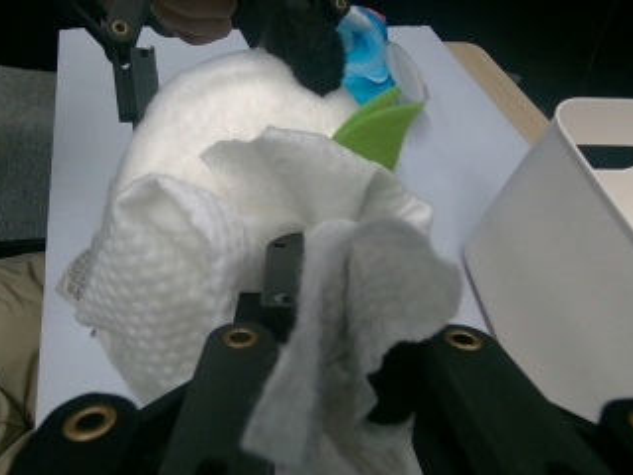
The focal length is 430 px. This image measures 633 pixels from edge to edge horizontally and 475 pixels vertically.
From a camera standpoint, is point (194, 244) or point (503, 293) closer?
point (194, 244)

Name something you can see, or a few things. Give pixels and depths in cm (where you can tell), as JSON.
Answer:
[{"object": "white wet wipe", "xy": [329, 297], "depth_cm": 8.3}, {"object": "green felt leaf", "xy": [378, 127]}]

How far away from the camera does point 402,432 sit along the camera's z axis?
8.0 cm

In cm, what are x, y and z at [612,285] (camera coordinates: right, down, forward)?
(15.4, 2.5, 23.6)

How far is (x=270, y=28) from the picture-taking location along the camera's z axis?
0.168 m

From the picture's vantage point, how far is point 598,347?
24.8 centimetres

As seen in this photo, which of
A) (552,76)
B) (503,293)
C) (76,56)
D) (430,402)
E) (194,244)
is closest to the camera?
(430,402)

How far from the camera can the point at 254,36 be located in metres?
0.204

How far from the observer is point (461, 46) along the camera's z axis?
679mm

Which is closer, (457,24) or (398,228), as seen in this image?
(398,228)

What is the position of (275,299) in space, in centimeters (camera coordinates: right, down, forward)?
(-0.8, 1.2, 8.4)

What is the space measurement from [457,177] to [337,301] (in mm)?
402

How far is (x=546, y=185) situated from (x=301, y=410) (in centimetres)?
26.6

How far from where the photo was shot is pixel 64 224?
0.324m

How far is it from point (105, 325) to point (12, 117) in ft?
5.048

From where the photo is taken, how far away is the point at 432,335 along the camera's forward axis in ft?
0.243

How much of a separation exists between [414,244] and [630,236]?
0.194 m

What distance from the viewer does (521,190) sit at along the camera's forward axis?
30.2cm
